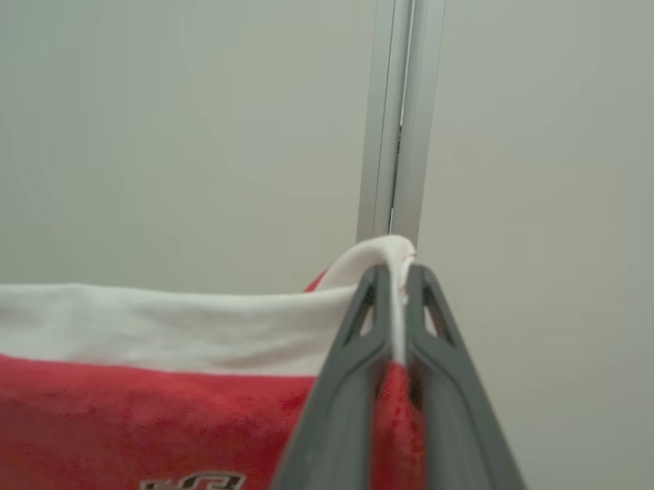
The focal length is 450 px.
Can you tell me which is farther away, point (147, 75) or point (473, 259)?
point (147, 75)
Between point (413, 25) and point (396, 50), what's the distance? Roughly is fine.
about 0.03 m
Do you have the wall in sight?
yes
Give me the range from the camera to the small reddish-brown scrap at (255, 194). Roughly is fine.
I can't answer that: there isn't a small reddish-brown scrap in the photo.
